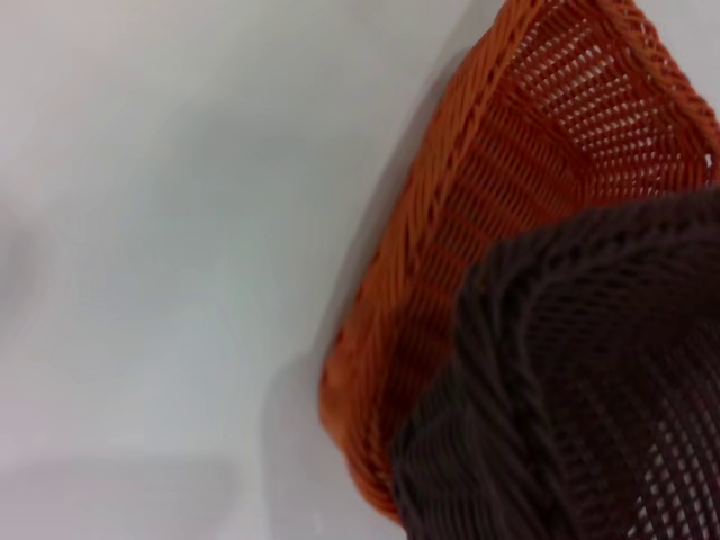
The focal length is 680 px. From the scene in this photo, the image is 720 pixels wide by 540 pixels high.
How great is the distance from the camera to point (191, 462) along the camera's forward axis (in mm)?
315

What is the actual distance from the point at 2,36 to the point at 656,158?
359mm

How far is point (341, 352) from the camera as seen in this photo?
1.046 ft

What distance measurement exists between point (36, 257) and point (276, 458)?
14.6cm

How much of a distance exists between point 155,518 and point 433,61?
289 millimetres

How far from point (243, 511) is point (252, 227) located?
0.137m

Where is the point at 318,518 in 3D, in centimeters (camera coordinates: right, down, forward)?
(-2.5, 12.7, 35.3)

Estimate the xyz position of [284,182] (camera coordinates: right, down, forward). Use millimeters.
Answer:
(-43, -45, 347)

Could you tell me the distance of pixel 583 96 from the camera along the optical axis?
41.8cm

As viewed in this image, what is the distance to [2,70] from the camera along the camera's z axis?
27.5 centimetres

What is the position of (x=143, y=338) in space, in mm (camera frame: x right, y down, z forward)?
(-99, 30, 304)

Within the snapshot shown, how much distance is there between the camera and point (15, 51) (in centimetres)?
27.8

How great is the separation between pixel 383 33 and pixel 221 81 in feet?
0.351

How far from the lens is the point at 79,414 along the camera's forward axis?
287 mm

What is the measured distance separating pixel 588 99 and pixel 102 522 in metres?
0.350

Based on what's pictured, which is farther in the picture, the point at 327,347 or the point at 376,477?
the point at 327,347

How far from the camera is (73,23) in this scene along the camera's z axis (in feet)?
0.956

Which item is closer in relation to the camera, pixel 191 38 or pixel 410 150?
pixel 191 38

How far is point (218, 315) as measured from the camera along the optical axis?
32.4cm

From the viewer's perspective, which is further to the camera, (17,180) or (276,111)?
(276,111)

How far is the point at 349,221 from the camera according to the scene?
1.212ft
